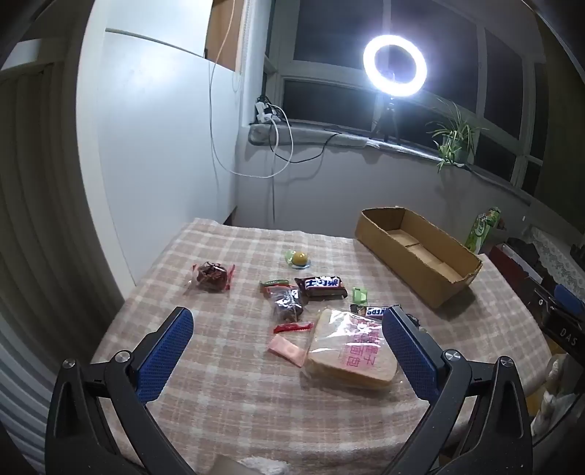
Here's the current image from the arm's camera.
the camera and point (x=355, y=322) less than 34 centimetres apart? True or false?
true
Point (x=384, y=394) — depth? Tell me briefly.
19.1 centimetres, roughly.
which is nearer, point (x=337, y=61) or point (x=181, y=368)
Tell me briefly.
Point (x=181, y=368) is in front.
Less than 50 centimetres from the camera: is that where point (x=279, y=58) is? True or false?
false
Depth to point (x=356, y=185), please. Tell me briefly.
Approximately 79.5 centimetres.
